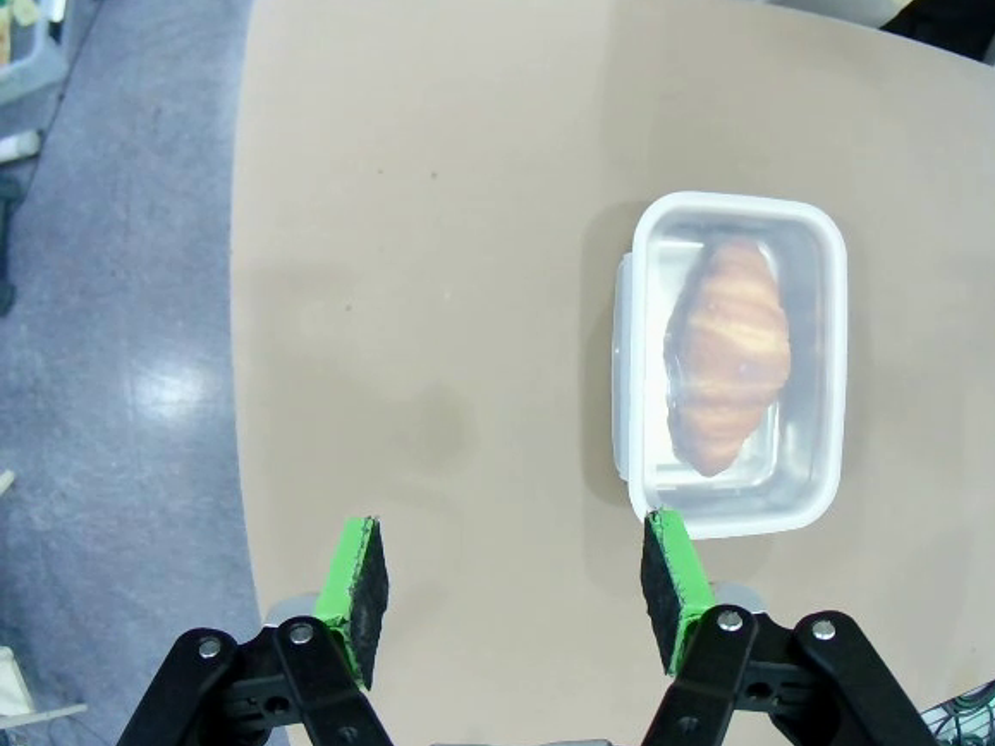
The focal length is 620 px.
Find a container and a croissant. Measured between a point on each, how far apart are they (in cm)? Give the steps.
Container: at (781, 482), depth: about 39.5 cm
Croissant: at (727, 344), depth: about 38.3 cm
Offset in the image plane: about 10.1 cm
Depth offset = 39.5 - 38.3 = 1.2 cm
Distance = sqrt(offset in the image plane^2 + depth offset^2) = sqrt(10.1^2 + 1.2^2) = 10.2 cm
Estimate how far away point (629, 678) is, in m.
0.403
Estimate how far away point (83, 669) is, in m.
1.154
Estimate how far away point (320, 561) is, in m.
0.369
